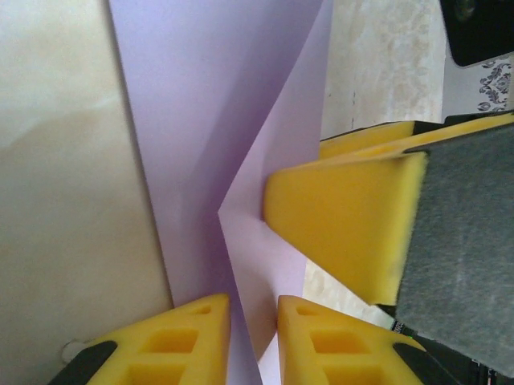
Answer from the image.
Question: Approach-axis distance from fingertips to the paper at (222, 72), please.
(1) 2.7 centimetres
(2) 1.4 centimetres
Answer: 1

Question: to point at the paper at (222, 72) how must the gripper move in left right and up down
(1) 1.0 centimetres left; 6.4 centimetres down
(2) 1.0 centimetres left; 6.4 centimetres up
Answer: 2

